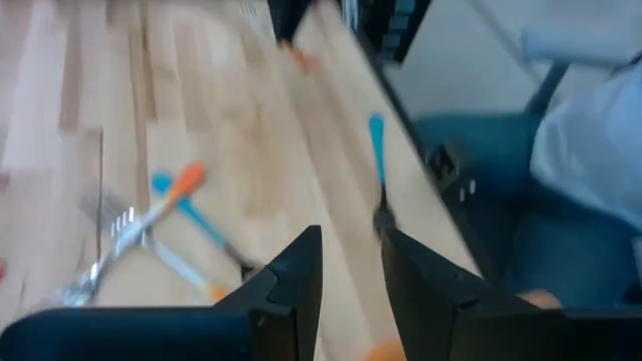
- Tell me: right or left, which direction moves the gripper away from the teal handle located at column 162, row 178?
- right
- are the fingers sitting to the right of the orange handle located at column 191, row 179?
- yes
